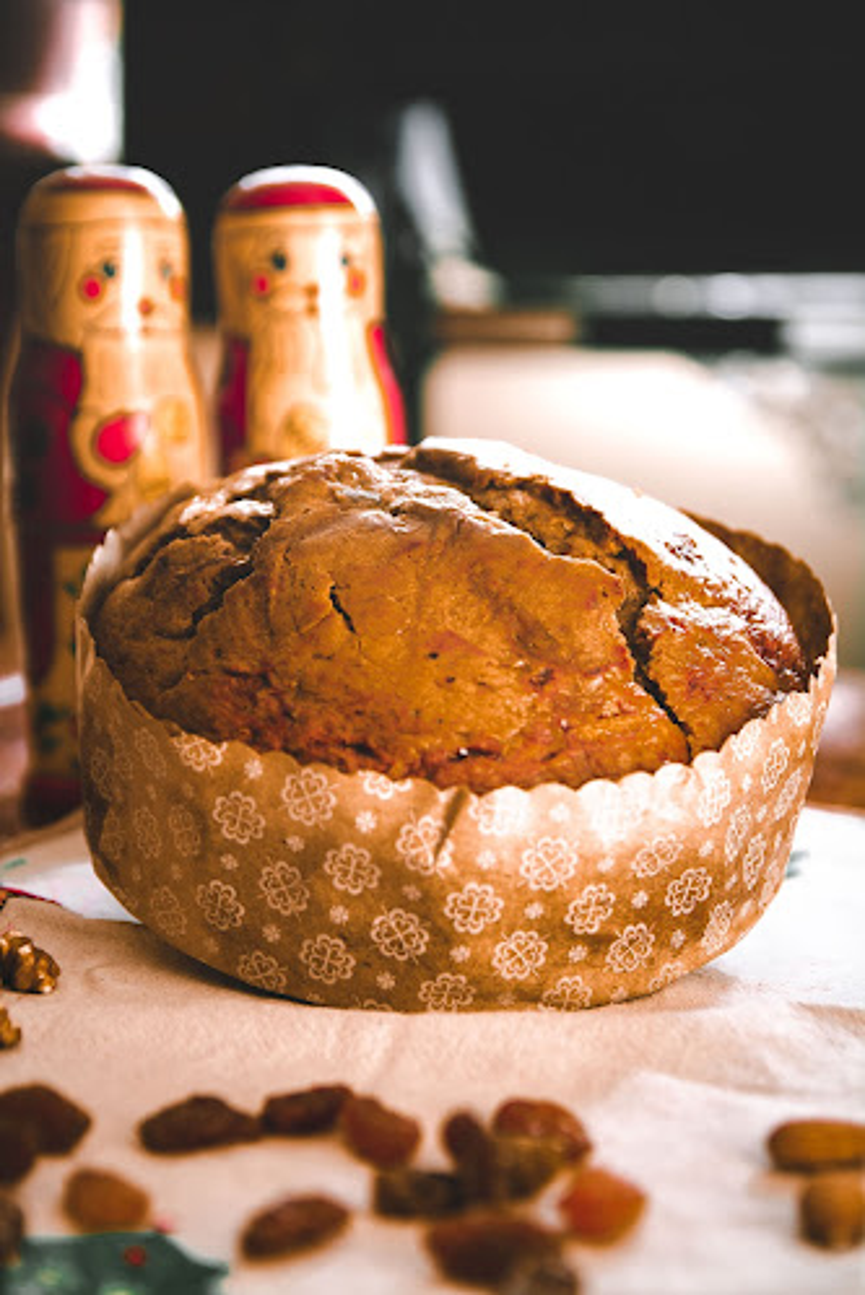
the raisin located at (489, 1246) width estimate (centimeters) = 1.0
the raisin located at (489, 1246) max extent (centimeters) = 1.8
the scattered dried fruit located at (198, 1125) measured length (centimeters) = 1.8
the scattered dried fruit located at (198, 1125) camera depth (centimeters) = 32.5
farther one between the raisin located at (489, 1246) and the wooden nesting doll located at (302, 317) = wooden nesting doll
